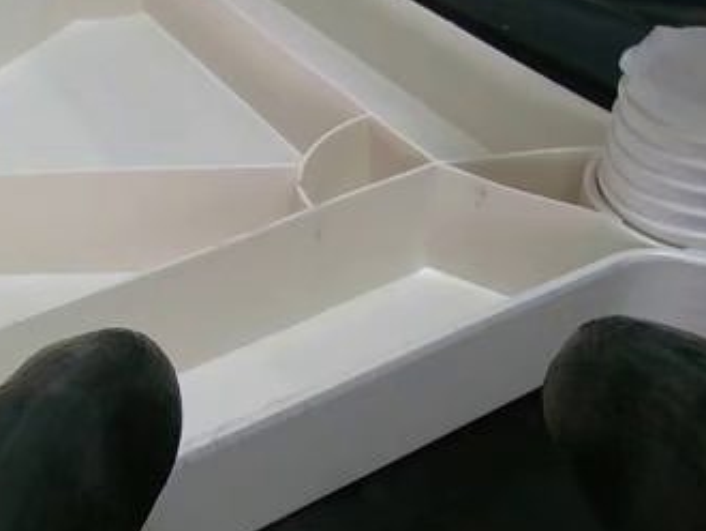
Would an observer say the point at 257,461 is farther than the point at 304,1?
No

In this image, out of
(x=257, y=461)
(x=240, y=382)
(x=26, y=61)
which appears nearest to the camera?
(x=257, y=461)

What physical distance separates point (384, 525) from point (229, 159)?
13.5 centimetres

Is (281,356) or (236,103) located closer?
(281,356)

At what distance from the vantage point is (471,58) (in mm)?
270

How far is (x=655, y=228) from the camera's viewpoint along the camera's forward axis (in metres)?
0.181

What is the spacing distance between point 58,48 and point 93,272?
14.7 cm

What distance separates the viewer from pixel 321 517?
0.176m

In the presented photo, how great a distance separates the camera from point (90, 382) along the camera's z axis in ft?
0.260

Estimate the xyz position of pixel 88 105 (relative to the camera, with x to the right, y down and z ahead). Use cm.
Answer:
(-9.2, -5.5, 29.8)

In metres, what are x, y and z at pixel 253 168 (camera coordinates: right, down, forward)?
(-0.025, -0.023, 0.210)

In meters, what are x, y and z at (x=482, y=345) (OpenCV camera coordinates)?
(0.024, 0.016, 0.171)

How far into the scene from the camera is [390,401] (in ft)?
0.543

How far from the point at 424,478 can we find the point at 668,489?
0.110 meters

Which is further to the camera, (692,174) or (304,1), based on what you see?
(304,1)

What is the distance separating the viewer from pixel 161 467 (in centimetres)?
9.3

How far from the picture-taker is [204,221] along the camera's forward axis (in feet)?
0.720

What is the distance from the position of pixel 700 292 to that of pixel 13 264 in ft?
0.543

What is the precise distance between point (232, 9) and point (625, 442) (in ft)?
0.762

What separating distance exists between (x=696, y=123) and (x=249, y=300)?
0.099 meters

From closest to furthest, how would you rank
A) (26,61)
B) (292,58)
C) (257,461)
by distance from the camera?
(257,461)
(292,58)
(26,61)

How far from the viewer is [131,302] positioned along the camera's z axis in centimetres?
17.8

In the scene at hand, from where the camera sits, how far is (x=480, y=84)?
26.9 cm
